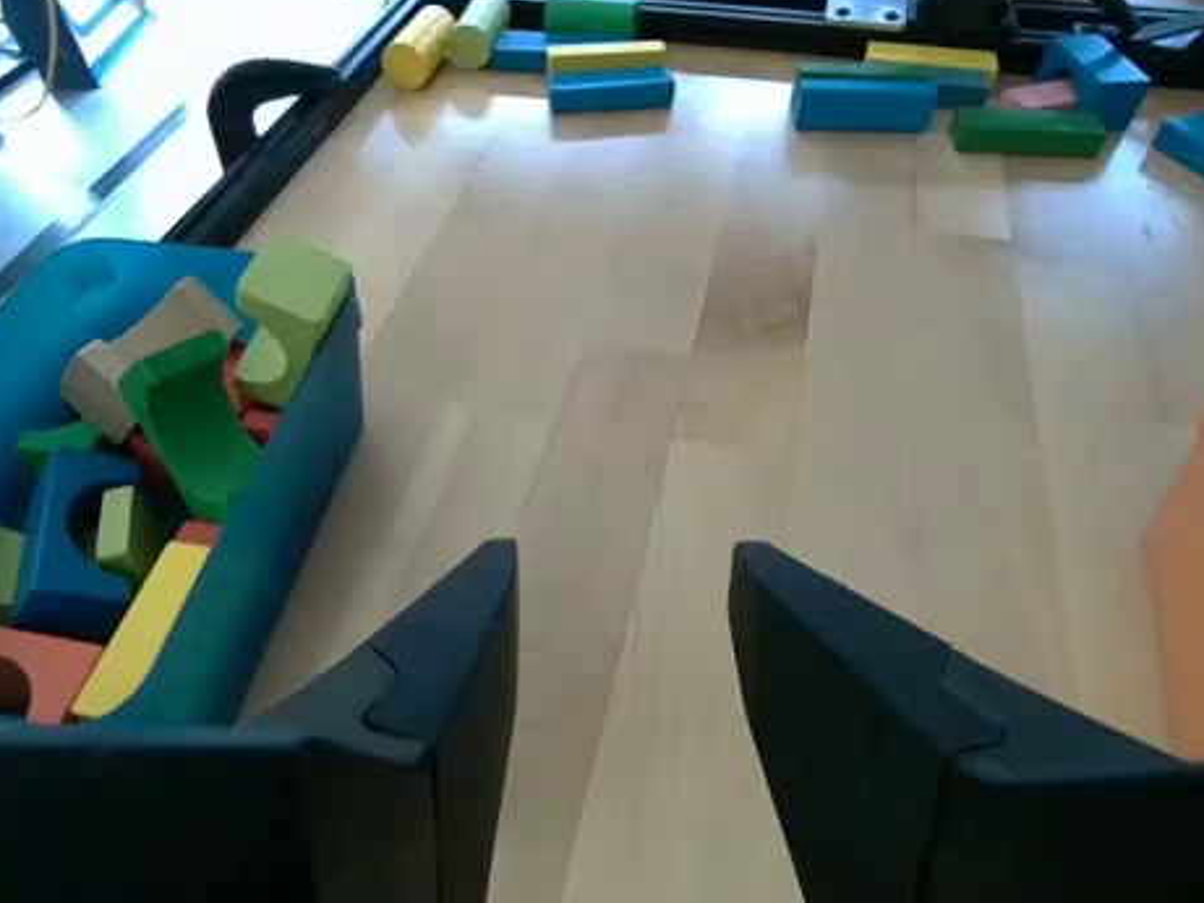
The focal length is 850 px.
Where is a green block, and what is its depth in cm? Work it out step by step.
Location: (993, 131)
Endpoints: (951, 129), (1105, 135)
Size in pixels = √((1105 − 951)² + (135 − 129)²) = 154 px
Physical size ≈ 7.9 cm
Depth = focal length × physical size ÷ size in pixels = 850 × 7.9 ÷ 154 = 43.6 cm
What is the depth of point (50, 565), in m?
0.259
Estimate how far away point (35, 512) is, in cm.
27.7
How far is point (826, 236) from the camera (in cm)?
42.3
